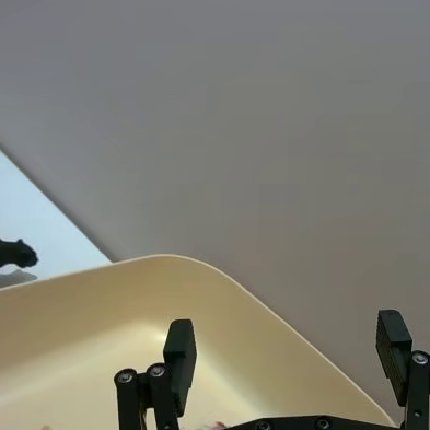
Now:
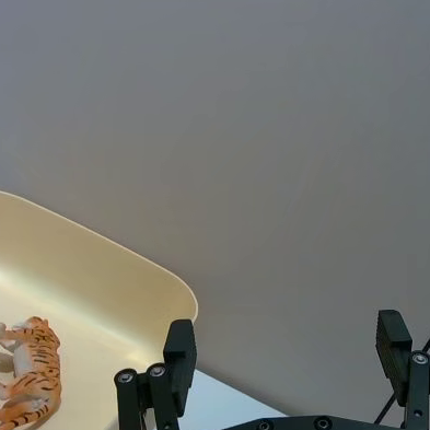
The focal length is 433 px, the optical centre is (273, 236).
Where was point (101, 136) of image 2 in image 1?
[332, 232]
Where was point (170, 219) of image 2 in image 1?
hidden
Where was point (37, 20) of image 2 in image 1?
[290, 95]
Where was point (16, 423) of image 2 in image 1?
out of view
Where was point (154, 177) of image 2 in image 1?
[388, 295]
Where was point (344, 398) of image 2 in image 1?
out of view
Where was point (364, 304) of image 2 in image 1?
out of view
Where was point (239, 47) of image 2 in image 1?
out of view
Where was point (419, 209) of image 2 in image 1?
out of view
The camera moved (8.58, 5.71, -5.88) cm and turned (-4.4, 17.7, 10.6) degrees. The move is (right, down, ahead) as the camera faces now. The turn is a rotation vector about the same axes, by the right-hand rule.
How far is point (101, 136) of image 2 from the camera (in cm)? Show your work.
Same point in image 1: (332, 232)
Lens distortion: small
With the camera's turn undone = (332, 232) rotated by (4.4, -17.7, -10.6) degrees = (193, 200)
Disparity in x = 193 - 101 = 92 px
Pixels from centre = 193 - 273 = -80 px
Depth = (focal length * move right - pixels from centre * move ahead) / disparity = (433 * 8.58 - (-80) * (-5.88)) / 92 = (3715.14 - 470.4) / 92 = 3244.74 / 92 = 35.3 cm
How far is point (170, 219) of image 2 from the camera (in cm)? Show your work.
Same point in image 1: hidden, so can't triangulate
Depth: about 35.6 cm
